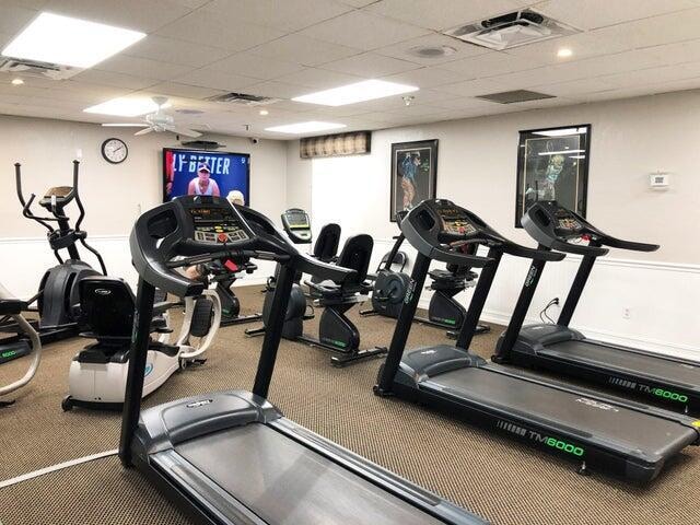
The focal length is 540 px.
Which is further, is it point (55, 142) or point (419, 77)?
point (55, 142)

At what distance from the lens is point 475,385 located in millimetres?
3830

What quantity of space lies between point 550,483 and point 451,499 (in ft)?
1.96

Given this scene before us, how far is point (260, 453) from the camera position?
2.70m

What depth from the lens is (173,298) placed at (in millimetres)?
7879

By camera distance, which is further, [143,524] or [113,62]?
[113,62]

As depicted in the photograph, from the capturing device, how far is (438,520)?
2.20 metres

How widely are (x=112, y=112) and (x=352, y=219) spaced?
380cm

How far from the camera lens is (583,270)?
4996 millimetres

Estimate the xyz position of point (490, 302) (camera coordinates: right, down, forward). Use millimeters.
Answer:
(1792, 509, 6867)

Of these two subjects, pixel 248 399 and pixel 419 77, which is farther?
pixel 419 77

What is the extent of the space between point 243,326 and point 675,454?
4410 mm

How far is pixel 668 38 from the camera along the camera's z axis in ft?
11.2

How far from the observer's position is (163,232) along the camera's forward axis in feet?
9.25

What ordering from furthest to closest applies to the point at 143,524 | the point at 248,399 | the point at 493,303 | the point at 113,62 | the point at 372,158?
the point at 372,158, the point at 493,303, the point at 113,62, the point at 248,399, the point at 143,524

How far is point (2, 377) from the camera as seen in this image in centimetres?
438

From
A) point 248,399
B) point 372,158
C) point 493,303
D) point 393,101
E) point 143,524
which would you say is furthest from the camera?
point 372,158

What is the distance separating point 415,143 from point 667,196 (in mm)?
3314

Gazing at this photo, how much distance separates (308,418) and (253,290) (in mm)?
5191

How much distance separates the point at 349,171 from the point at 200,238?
6124 mm

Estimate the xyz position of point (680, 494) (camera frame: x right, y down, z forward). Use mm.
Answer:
(1744, 1225, 2840)

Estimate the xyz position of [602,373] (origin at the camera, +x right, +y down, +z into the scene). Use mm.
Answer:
(2015, 887, 4305)

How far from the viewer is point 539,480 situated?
9.69 ft
